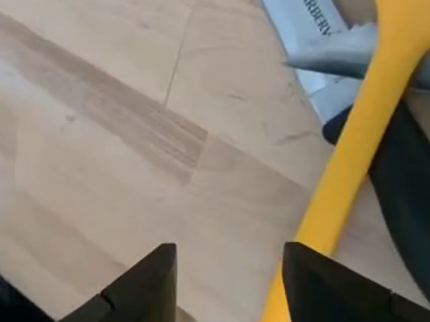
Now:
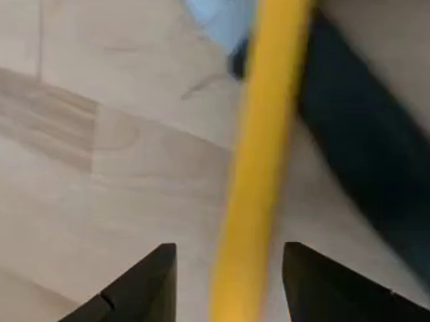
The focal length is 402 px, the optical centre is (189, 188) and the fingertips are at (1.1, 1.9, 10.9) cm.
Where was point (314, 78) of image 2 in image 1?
[390, 154]
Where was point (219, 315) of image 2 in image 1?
[268, 318]
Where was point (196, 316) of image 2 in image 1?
[247, 317]
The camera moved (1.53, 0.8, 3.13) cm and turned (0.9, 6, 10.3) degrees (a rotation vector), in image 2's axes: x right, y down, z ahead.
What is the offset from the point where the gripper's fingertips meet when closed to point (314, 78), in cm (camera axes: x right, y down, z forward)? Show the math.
In image 1: (390, 154)
Lens distortion: small
Without the rotation = (390, 154) rotated by (-0.9, -6, -10.3) degrees = (332, 132)
Disparity in y = 132 − 78 = 54 px
Pixels from centre = 132 − 188 = -56 px
Depth = (focal length × move down − pixels from centre × move ahead) ÷ disparity = (402 × 0.8 − (-56) × 3.13) ÷ 54 = (321.6 − (-175.28)) ÷ 54 = 496.88 ÷ 54 = 9.2 cm
Right of the camera = (x − centre x) × depth ÷ focal length = (314 − 189) × 9.2 ÷ 402 = 2.9 cm
Down from the camera = (y − centre y) × depth ÷ focal length = (78 − 188) × 9.2 ÷ 402 = -2.5 cm
Offset = (right, down, depth) − fingertips = (2.9, -2.5, 9.2) − (1.1, 1.9, 10.9) = (1.8, -4.4, -1.7) cm
If I closed now, would that point be between the fingertips? no
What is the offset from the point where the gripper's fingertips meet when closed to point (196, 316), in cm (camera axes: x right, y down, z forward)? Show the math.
In image 1: (247, 317)
Lens distortion: small
Without the rotation = (247, 317) rotated by (-0.9, -6, -10.3) degrees = (227, 314)
Disparity in x = 227 − 196 = 31 px
Pixels from centre = 227 − 189 = 38 px
Depth = (focal length × move right − pixels from centre × move ahead) ÷ disparity = (402 × 1.53 − 38 × 3.13) ÷ 31 = (615.06 − 118.94) ÷ 31 = 496.12 ÷ 31 = 16.0 cm
Right of the camera = (x − centre x) × depth ÷ focal length = (196 − 189) × 16.0 ÷ 402 = 0.3 cm
Down from the camera = (y − centre y) × depth ÷ focal length = (316 − 188) × 16.0 ÷ 402 = 5.1 cm
Offset = (right, down, depth) − fingertips = (0.3, 5.1, 16.0) − (1.1, 1.9, 10.9) = (-0.8, 3.2, 5.1) cm
If I closed now, would that point be between the fingertips? no
